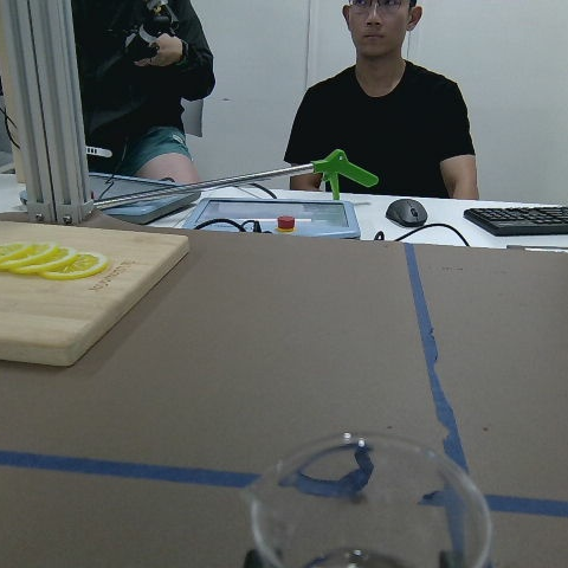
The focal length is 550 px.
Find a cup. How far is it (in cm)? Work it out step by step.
Location: (360, 499)
Edge pixels: (247, 500), (484, 500)
Size in the image = 484 - 247 = 237 px
Physical size ≈ 11.3 cm
Depth = focal length · physical size / size in the image = 550 · 11.3 / 237 = 26.2 cm
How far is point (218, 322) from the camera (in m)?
0.425
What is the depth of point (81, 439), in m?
0.292
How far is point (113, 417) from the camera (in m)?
0.310
